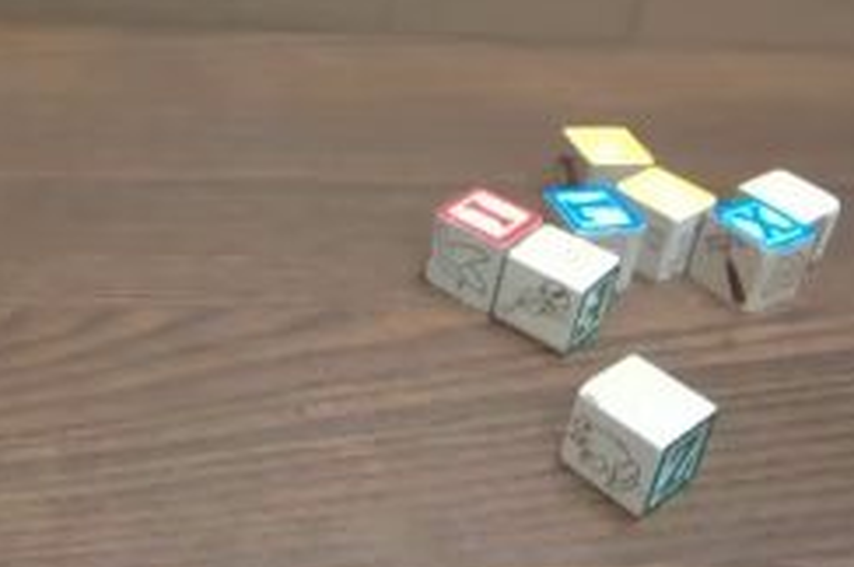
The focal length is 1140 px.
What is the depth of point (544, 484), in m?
0.344
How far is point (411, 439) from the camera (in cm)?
35.7
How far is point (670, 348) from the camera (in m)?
0.408
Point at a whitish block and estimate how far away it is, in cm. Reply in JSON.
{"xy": [638, 432], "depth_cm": 32.7}
